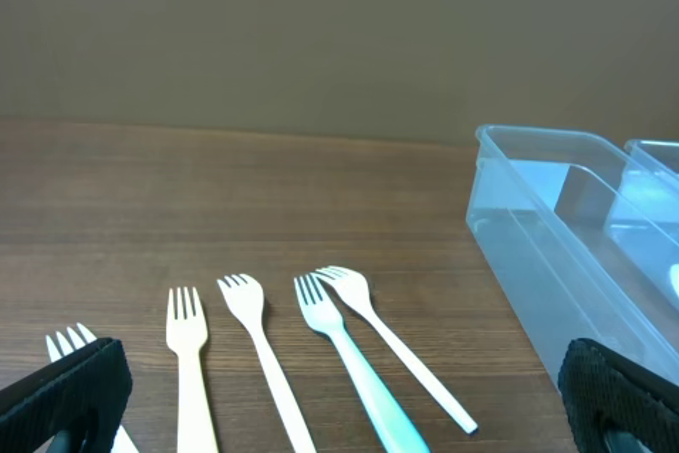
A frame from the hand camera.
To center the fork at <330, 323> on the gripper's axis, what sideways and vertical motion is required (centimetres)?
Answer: 1.3cm left; 15.2cm down
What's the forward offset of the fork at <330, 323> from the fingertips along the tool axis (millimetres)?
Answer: approx. 186mm
